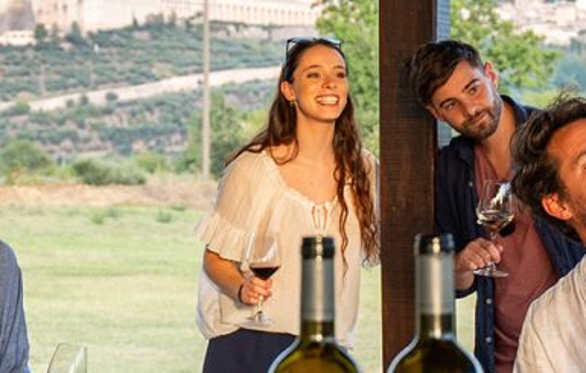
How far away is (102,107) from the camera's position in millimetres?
12787

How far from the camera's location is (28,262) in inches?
492

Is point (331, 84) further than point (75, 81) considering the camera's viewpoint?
No

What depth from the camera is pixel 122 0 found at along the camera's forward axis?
1278 cm

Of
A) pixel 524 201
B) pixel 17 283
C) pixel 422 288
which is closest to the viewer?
pixel 422 288

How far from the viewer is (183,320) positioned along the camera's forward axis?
12193mm

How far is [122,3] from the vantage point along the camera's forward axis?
12766mm

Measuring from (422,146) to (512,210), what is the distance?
50 centimetres

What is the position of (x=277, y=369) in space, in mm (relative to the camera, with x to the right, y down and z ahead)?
(-14, 171, 1609)

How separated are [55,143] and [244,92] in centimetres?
150

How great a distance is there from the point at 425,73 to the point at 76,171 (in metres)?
8.63

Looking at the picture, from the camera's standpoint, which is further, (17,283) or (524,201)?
(17,283)

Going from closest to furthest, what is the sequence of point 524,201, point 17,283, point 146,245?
point 524,201 → point 17,283 → point 146,245

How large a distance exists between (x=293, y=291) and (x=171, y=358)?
7678 millimetres

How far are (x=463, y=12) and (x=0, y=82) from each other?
12.6 ft

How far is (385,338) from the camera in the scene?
14.3ft

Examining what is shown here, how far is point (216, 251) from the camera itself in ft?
14.5

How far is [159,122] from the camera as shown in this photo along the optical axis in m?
12.5

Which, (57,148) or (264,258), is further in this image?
(57,148)

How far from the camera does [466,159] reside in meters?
4.40

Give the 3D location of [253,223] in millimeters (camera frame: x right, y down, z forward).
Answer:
(-101, 94, 4416)

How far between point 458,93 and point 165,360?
8019mm

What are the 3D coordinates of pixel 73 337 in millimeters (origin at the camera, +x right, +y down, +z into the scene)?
(-1546, 1064, 12179)
